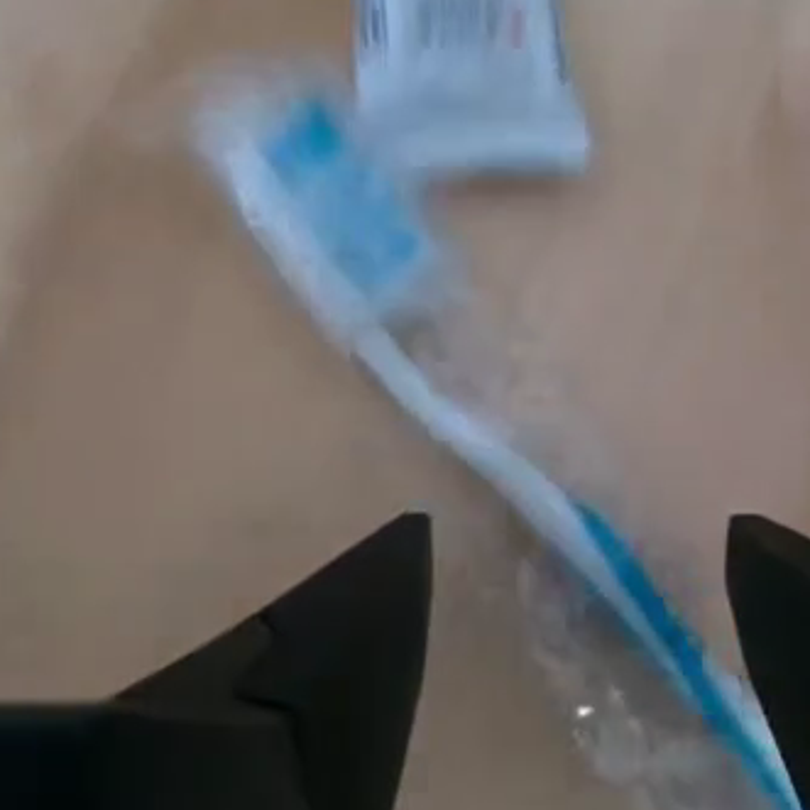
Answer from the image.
Operator: Along the hand's own axes, what displacement gets it to the wrapped toothbrush seen at (456, 436)? Answer in millimeters.
Robot: 19 mm to the left, 10 mm up, 19 mm forward
